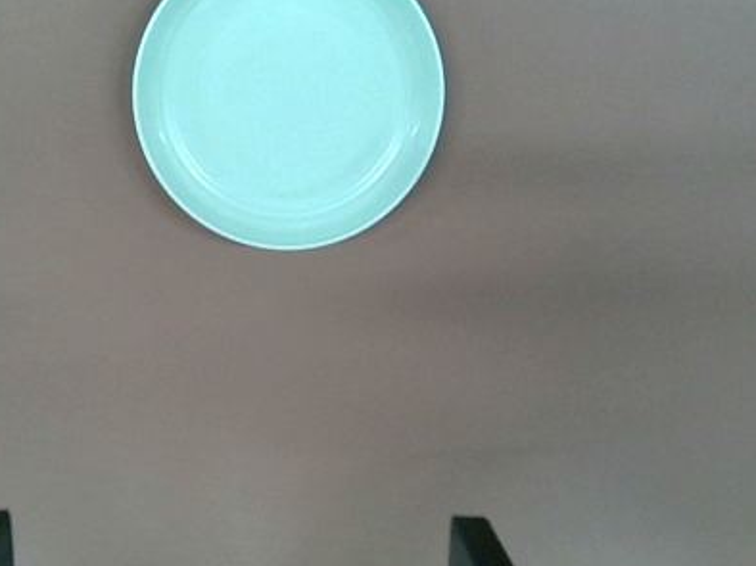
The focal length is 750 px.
| the blue plate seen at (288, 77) lateral offset from the gripper axis | Right by 1.5 centimetres |
| gripper-frame vertical shift to the blue plate | Up by 14.2 centimetres |
| TCP advance needed to reach the blue plate | 34.3 centimetres |
